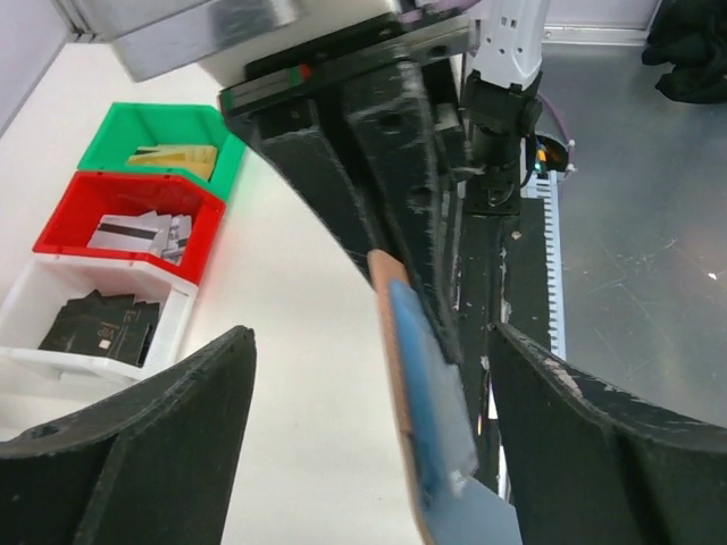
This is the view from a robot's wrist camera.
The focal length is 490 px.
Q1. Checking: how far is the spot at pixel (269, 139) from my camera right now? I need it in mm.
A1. Approximately 144 mm.

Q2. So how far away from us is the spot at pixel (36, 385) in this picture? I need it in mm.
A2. Approximately 558 mm.

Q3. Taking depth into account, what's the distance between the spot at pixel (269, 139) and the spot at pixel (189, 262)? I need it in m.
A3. Approximately 0.463 m.

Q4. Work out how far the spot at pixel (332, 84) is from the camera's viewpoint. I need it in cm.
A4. Approximately 14.1 cm.

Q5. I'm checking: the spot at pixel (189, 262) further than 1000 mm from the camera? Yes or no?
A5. No.

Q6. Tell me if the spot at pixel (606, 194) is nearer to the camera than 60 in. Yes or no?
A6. Yes.

